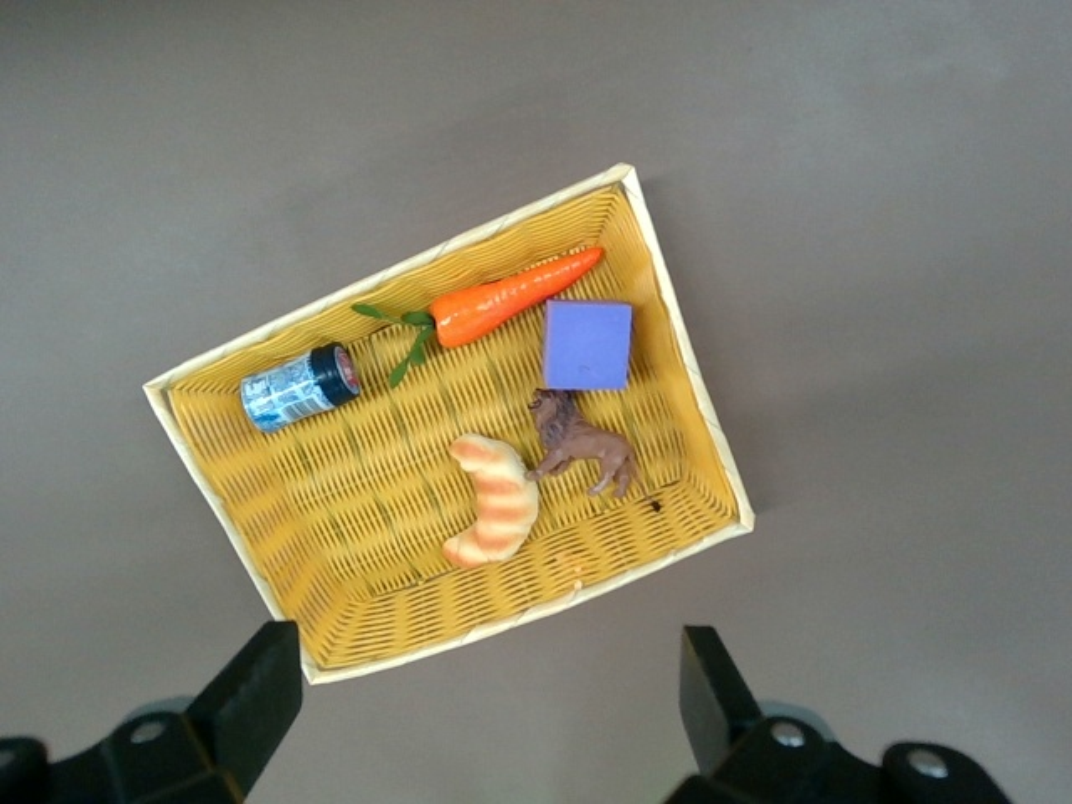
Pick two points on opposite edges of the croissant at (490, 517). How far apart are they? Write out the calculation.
Physical span ≈ 10.1 cm
Edges: (488, 562), (496, 441)
Span in the image = √((496 - 488)² + (562 - 441)²) = 121 px
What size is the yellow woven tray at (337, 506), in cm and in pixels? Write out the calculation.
Physical span ≈ 38.2 cm
Edges: (234, 546), (689, 345)
Span in the image = √((689 - 234)² + (546 - 345)²) = 497 px
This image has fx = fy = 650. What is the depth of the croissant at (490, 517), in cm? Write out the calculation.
Distance from the camera = focal length · physical span / span in the image = 650 · 10.1 / 121 = 54.3 cm
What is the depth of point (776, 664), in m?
0.591
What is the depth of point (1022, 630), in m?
0.582
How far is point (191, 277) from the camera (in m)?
0.523
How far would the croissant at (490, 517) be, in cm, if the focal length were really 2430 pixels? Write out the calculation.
Distance from the camera = focal length · physical span / span in the image = 2430 · 10.1 / 121 = 202.8 cm
